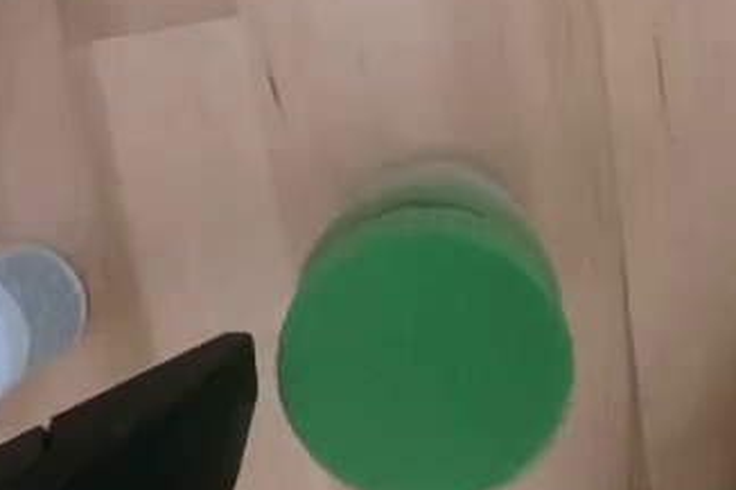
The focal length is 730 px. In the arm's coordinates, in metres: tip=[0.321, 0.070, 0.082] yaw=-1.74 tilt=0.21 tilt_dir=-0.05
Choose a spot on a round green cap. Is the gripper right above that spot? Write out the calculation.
Round green cap: pixel (425, 351)
Going straight down, the gripper lands at: (520, 359)
Offset right in the picture: about -0.014 m
Offset up in the picture: about 0.004 m
Picture right, in the arm's axes = (cos(yaw), sin(yaw)) = (cos(-1.74), sin(-1.74)) = (-0.168, -0.986)
Picture up, in the arm's axes = (-sin(yaw), cos(yaw)) = (0.986, -0.168)
Move = offset right * picture right + offset up * picture up = -0.014 * (-0.168, -0.986) + 0.004 * (0.986, -0.168) = (0.006, 0.013) m
Target = tip + move = (0.321, 0.070) + (0.006, 0.013) = (0.327, 0.083) m
Distance to move = sqrt(0.006^2 + 0.013^2) = 0.014 m
Lined up (within 0.02 m)? 0.014 < 0.02, so yes
